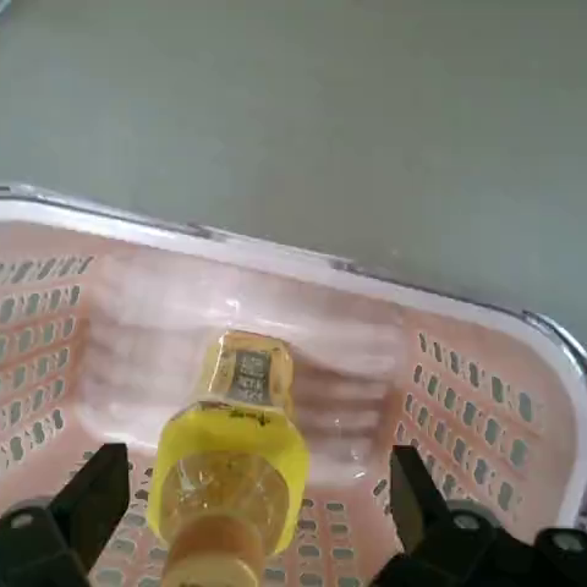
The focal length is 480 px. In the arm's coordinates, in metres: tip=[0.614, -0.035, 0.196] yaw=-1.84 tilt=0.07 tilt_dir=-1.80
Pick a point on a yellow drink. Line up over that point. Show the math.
Yellow drink: pixel (225, 470)
Where the gripper would land: (262, 416)
Gap right in the picture ≈ -0.012 m
Gap up in the picture ≈ -0.009 m
Picture right, in the arm's axes = (cos(yaw), sin(yaw)) = (cos(-1.84), sin(-1.84)) = (-0.266, -0.964)
Picture up, in the arm's axes = (-sin(yaw), cos(yaw)) = (0.964, -0.266)
Move = gap right × picture right + gap up × picture up = -0.012 × (-0.266, -0.964) + (-0.009) × (0.964, -0.266) = (-0.005, 0.014) m
Goal = tip + move = (0.614, -0.035) + (-0.005, 0.014) = (0.609, -0.021) m
Length of the move = √((-0.005)² + 0.014²) = 0.015 m
Already lined up (within 0.02 m)? 0.015 < 0.02, so yes
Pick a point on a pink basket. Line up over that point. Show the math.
Pink basket: pixel (479, 404)
Where the gripper would land: (262, 416)
Gap right in the picture ≈ 0.116 m
Gap up in the picture ≈ -0.017 m (as if seen from straight overhead; perspective puts the point's pixel above the landing spot)
Picture right, in the arm's axes = (cos(yaw), sin(yaw)) = (cos(-1.84), sin(-1.84)) = (-0.266, -0.964)
Picture up, in the arm's axes = (-sin(yaw), cos(yaw)) = (0.964, -0.266)
Move = gap right × picture right + gap up × picture up = 0.116 × (-0.266, -0.964) + (-0.017) × (0.964, -0.266) = (-0.047, -0.107) m
Goal = tip + move = (0.614, -0.035) + (-0.047, -0.107) = (0.567, -0.142) m
Length of the move = √((-0.047)² + (-0.107)²) = 0.117 m
Already lined up (within 0.02 m)? 0.117 ≥ 0.02, so no
